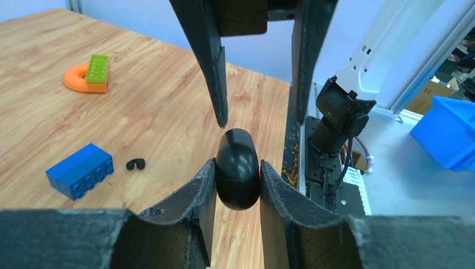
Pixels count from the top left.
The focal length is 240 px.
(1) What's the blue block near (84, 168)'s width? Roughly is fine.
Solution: 5 centimeters
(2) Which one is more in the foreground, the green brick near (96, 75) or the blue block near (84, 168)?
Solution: the blue block
